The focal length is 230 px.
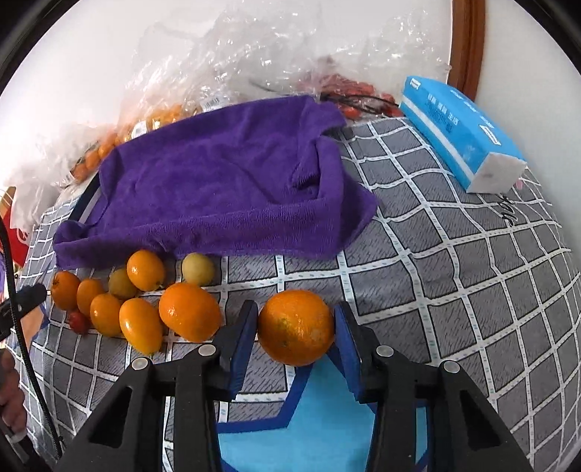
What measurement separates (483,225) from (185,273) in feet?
0.778

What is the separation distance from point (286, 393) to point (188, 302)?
7.5 cm

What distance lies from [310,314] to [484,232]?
15.7cm

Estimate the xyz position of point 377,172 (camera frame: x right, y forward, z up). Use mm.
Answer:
(83, 202, 61)

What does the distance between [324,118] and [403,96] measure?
0.403ft

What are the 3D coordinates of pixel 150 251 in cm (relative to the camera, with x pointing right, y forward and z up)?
(-11.1, 15.8, -1.1)

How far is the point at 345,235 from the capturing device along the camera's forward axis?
156mm

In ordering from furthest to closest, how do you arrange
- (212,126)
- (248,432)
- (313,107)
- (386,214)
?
(212,126)
(313,107)
(386,214)
(248,432)

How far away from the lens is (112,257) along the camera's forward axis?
0.169 m

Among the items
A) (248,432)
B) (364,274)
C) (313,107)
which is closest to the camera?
(248,432)

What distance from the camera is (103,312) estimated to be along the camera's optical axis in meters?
0.124

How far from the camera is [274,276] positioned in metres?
0.151

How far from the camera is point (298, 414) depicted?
97 millimetres

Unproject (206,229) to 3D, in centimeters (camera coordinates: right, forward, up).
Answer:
(-5.6, 14.7, 0.5)

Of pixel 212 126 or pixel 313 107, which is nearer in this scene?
pixel 313 107

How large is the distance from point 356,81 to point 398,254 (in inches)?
11.93

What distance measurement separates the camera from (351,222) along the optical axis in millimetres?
158

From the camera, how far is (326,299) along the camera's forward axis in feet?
0.436

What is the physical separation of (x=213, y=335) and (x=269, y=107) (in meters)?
0.258

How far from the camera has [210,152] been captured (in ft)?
0.824

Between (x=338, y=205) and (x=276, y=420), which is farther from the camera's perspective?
(x=338, y=205)

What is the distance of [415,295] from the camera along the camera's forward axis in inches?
4.74
